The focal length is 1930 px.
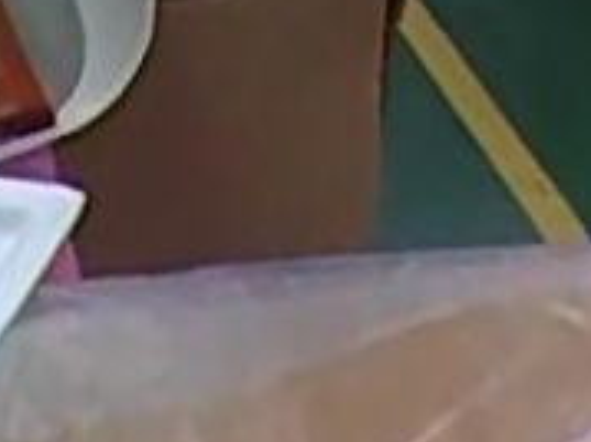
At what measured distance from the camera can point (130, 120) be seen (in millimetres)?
1785

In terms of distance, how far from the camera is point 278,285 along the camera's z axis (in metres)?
0.987

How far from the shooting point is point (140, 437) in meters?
0.891

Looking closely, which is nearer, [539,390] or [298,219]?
[539,390]

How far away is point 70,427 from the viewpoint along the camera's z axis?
2.949 feet

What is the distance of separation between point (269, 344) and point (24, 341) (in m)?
0.121

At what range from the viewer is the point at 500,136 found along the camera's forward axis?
1939mm

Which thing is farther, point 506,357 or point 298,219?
point 298,219

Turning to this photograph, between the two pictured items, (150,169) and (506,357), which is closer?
(506,357)

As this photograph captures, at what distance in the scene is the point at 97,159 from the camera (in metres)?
1.787

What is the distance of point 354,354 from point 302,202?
0.927 meters

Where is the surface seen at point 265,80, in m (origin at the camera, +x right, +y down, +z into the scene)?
(-0.026, -0.126, 1.732)

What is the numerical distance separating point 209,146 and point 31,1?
20.92 inches

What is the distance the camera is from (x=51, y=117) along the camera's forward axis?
1115 millimetres

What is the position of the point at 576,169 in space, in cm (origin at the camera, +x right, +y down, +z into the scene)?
(29.5, -5.4, 201.3)

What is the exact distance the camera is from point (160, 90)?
1.751 meters

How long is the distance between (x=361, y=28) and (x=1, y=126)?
0.620m

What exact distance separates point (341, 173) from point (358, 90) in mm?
116

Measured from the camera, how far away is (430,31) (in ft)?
6.583

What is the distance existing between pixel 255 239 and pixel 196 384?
98.1 centimetres

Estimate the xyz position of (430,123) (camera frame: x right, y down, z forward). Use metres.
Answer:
(0.141, -0.101, 1.996)
